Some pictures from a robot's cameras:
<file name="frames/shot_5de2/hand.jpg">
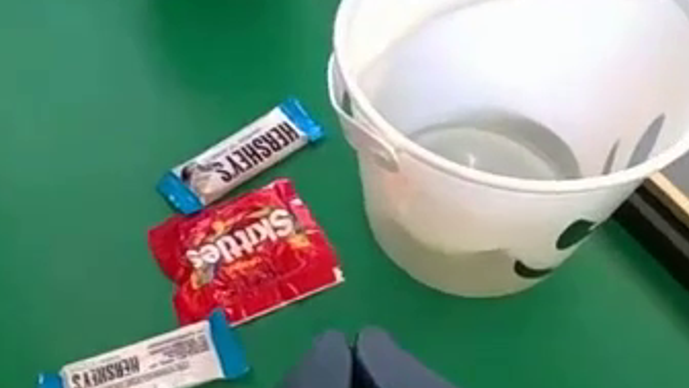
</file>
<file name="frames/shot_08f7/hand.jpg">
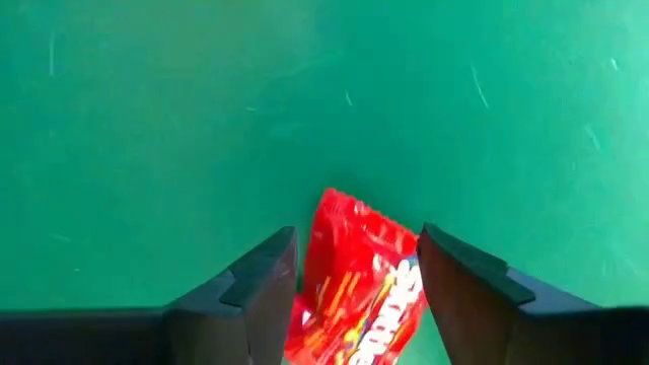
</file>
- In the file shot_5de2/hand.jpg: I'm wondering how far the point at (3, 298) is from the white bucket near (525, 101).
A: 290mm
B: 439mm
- A: 290mm
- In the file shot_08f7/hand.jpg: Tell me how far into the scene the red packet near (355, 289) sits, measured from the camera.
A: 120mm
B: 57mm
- A: 120mm
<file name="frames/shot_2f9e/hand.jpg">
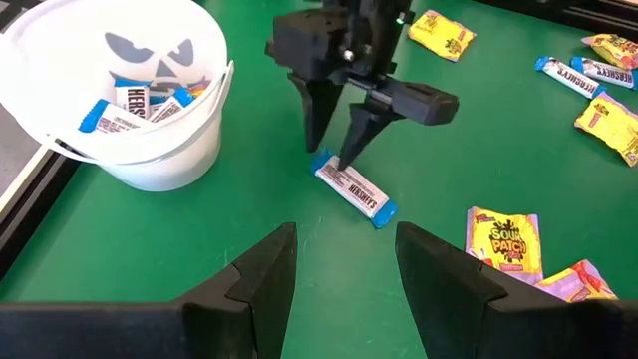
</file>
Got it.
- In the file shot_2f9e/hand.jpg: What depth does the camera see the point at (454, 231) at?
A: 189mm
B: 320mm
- B: 320mm
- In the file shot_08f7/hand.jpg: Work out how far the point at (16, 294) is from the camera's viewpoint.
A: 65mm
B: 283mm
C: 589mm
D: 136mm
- D: 136mm
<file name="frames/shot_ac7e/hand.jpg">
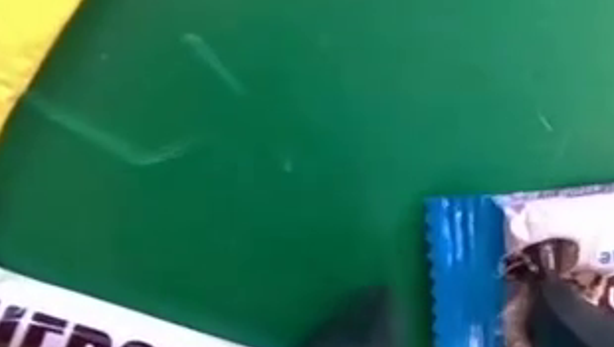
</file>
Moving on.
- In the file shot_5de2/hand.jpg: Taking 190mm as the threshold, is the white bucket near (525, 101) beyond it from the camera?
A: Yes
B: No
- A: Yes
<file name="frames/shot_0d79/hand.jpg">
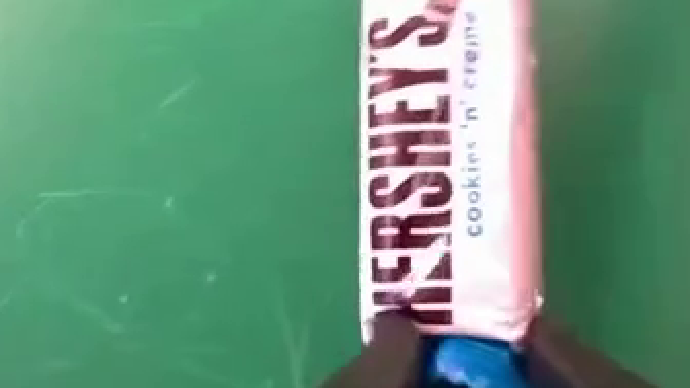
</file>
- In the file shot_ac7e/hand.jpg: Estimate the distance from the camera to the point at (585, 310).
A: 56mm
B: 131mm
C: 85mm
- C: 85mm
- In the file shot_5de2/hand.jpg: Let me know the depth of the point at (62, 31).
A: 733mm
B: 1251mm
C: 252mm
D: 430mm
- D: 430mm
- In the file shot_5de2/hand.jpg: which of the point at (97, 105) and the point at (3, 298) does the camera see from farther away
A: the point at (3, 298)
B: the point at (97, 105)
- B: the point at (97, 105)
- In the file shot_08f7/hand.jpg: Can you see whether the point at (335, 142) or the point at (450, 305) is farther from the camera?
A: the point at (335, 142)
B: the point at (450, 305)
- A: the point at (335, 142)
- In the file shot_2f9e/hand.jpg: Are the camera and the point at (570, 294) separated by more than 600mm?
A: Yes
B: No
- B: No
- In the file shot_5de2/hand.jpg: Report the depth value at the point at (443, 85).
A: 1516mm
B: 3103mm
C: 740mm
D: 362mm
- D: 362mm
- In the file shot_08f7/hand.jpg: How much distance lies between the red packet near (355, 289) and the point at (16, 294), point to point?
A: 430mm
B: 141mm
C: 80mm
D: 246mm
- B: 141mm
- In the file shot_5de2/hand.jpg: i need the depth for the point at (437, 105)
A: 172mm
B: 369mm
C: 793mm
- B: 369mm
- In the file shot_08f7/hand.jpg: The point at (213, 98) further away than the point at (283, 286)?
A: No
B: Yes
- B: Yes
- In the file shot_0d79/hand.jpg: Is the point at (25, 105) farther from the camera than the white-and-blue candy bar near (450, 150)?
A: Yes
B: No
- A: Yes
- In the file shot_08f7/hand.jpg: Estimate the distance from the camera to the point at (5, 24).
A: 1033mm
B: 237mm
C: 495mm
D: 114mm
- D: 114mm
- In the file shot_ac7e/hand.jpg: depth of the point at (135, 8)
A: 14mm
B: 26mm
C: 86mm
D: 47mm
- C: 86mm
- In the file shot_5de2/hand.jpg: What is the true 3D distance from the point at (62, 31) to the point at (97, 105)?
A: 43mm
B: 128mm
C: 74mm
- C: 74mm
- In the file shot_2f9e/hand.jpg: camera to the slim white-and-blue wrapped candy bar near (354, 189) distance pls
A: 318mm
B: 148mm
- A: 318mm
